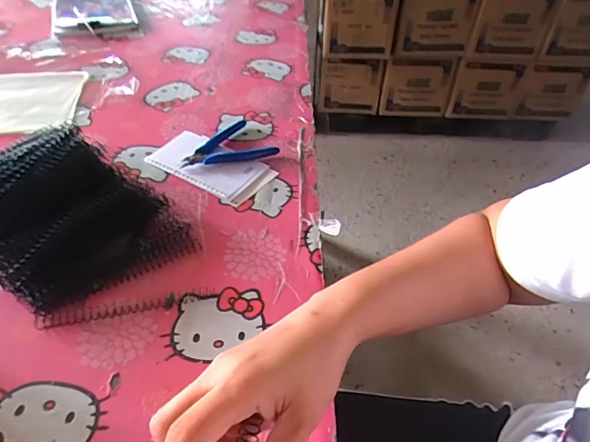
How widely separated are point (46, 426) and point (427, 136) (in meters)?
2.089

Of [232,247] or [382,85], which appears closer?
[232,247]

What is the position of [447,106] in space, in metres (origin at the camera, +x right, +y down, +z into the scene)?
(0.718, -0.542, 2.002)

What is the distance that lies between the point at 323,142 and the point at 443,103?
23.41 inches

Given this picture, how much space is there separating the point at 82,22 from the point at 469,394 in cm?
135.9

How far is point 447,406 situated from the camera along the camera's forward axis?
0.469m

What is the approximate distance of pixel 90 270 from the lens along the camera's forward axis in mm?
400

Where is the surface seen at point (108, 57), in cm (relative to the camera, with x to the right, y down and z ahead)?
(-31.2, -27.3, 71.0)

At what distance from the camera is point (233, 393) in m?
0.213

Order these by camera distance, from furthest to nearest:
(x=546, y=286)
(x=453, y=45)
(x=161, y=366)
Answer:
(x=453, y=45)
(x=161, y=366)
(x=546, y=286)

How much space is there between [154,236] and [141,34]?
568mm

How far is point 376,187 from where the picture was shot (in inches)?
72.37

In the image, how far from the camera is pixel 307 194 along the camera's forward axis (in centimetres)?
50.8

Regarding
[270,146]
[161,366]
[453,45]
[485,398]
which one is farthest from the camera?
[453,45]

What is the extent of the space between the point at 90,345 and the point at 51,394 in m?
0.045

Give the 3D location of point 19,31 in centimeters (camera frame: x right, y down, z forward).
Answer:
(-53.6, -36.9, 82.7)

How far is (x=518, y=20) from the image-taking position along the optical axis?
1.718m

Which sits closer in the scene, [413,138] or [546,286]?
[546,286]

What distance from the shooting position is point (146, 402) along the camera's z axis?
0.324 meters

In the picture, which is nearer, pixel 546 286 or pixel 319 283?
pixel 546 286

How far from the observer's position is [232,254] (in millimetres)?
435

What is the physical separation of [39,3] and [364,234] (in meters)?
1.229

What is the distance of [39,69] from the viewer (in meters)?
0.692
